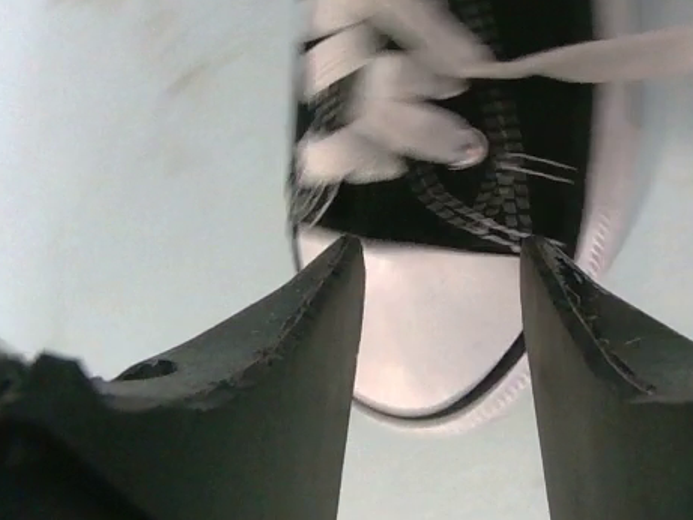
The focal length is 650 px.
### In this picture, how far from the camera is the shoe at (474,63)? Give it in metres.
Around 0.165 m.

### I need to line up with the shoe at (474,63). How far sideways? Give it in metres.
Something like 0.009 m right.

